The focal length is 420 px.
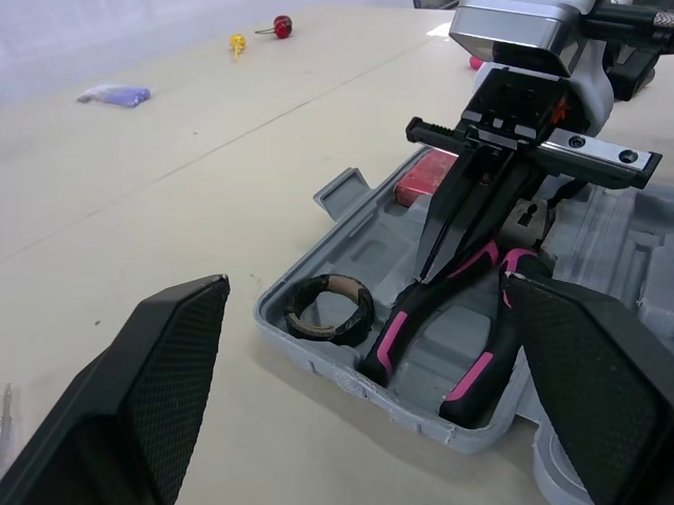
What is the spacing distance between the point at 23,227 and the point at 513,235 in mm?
333

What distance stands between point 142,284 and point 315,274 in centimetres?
10.2

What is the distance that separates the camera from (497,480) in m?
0.141

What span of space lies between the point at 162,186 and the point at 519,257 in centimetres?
26.2

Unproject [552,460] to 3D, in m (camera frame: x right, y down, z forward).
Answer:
(0.070, 0.066, 0.132)

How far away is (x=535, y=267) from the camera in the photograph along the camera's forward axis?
19.8 centimetres

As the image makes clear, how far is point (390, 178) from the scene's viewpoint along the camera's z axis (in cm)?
26.8

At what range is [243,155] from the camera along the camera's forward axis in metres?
0.352

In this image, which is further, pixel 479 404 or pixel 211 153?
pixel 211 153

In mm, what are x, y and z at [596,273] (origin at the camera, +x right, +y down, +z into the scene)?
(123, 9, 193)

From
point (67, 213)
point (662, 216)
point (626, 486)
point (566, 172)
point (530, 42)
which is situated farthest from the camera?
point (67, 213)

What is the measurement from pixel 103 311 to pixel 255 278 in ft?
0.276

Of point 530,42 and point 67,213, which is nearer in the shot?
point 530,42

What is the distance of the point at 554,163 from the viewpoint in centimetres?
17.6

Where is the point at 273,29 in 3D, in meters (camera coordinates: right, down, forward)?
(-0.097, -0.356, 0.652)

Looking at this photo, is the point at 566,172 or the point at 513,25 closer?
the point at 513,25

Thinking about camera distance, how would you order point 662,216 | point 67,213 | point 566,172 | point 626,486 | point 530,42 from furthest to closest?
point 67,213 → point 662,216 → point 566,172 → point 530,42 → point 626,486

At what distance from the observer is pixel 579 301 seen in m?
0.073

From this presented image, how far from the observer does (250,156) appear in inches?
13.74

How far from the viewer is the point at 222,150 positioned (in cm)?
36.1

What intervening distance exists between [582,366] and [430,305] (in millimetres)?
123

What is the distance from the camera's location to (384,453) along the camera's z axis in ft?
0.502

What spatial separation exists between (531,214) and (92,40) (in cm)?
78.8
